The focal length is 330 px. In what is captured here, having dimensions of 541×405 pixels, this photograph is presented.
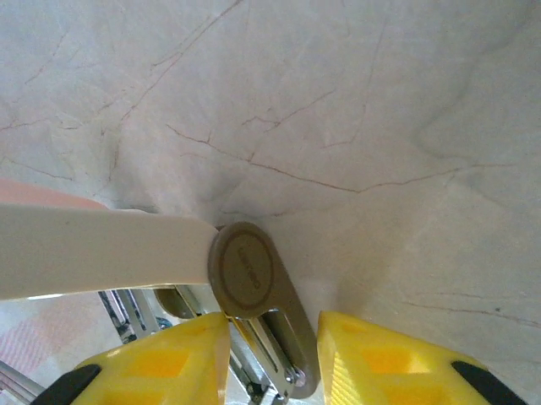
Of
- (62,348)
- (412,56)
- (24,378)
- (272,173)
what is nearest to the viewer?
(412,56)

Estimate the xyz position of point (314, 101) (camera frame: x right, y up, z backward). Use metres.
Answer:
(0.011, 0.023, -0.075)

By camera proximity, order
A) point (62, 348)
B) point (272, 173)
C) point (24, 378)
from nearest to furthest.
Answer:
1. point (272, 173)
2. point (62, 348)
3. point (24, 378)

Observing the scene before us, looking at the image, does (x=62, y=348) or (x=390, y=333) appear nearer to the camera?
(x=390, y=333)

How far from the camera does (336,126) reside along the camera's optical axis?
0.245 ft

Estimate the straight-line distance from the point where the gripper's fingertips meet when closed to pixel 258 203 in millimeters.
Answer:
35

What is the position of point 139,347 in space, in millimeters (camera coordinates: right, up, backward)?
(-27, -31, -70)

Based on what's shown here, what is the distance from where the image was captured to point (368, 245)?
0.271 feet

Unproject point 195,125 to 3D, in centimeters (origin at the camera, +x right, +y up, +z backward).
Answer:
(-2.0, 2.3, -9.6)

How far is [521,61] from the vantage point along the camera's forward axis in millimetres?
54

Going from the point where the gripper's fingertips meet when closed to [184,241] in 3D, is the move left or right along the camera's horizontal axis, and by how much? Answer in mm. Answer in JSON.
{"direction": "left", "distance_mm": 20}

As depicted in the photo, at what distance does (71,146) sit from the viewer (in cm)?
13.4

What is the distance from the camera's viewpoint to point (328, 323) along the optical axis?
0.080 meters

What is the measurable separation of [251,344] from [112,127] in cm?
8.6

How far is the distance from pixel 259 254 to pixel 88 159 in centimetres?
8.6

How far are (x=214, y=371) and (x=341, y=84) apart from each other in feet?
0.221

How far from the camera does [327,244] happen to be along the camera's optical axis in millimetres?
89

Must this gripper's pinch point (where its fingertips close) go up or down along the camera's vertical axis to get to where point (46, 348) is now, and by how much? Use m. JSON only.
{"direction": "down", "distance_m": 0.088}

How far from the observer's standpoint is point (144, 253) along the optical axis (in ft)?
0.220

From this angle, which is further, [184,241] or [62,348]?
[62,348]

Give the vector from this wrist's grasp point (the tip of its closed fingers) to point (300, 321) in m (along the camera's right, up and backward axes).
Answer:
(0.009, -0.001, -0.009)

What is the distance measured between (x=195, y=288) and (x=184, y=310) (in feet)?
0.035

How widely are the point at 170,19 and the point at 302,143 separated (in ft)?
0.156

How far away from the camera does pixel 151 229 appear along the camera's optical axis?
0.069m

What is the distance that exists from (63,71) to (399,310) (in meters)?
0.134

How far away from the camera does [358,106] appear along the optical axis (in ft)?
0.231

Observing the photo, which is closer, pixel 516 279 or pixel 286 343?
pixel 516 279
